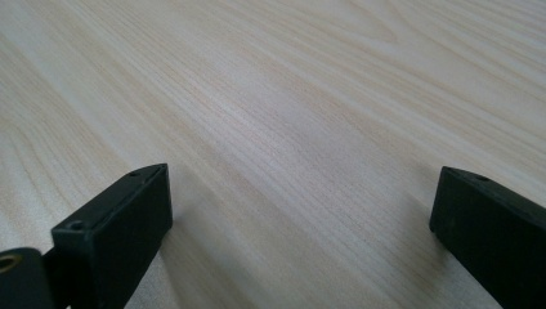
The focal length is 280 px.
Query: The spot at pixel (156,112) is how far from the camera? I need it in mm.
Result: 121mm.
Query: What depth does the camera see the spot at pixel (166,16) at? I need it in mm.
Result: 150mm.
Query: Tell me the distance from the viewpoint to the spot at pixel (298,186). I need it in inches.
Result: 4.2in.
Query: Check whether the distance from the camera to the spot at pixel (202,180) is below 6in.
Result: Yep.
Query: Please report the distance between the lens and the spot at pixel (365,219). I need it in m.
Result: 0.100m.
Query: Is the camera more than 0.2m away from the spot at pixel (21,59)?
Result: Nope.
